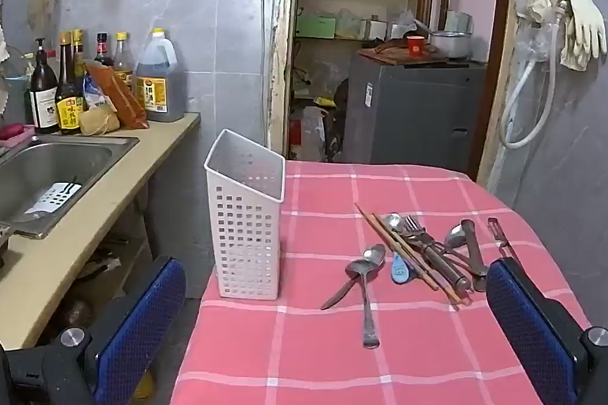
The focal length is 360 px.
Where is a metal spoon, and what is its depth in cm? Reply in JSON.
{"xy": [360, 270], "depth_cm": 44.0}
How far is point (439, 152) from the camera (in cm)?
152.8
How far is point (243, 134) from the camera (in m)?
1.038
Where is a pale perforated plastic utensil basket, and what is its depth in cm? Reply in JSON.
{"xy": [245, 172], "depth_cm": 44.5}
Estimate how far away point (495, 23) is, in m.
1.086
